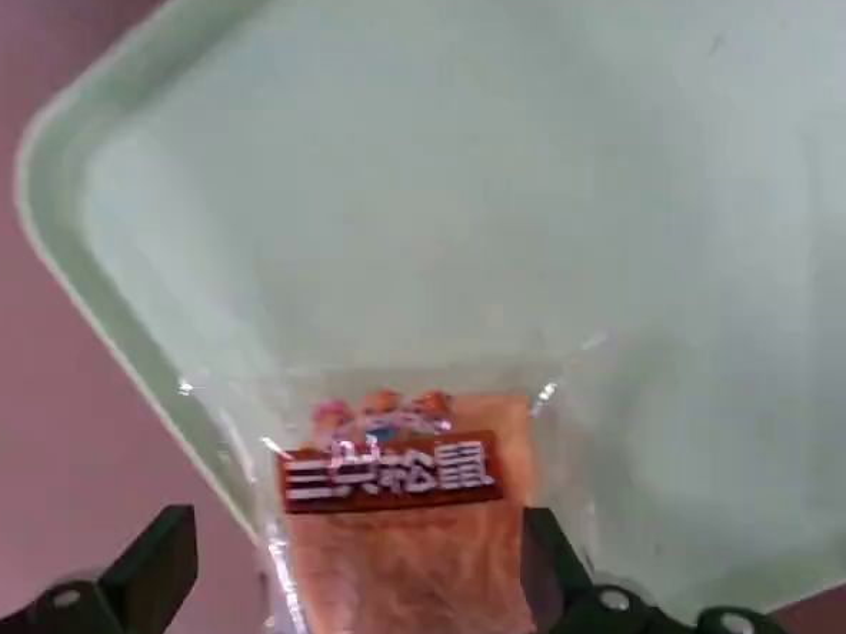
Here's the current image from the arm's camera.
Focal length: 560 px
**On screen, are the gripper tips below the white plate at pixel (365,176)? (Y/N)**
Y

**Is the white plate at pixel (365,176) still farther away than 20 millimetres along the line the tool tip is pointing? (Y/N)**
Y

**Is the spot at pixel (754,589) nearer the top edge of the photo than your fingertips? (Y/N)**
N

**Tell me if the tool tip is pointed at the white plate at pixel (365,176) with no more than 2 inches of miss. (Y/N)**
N

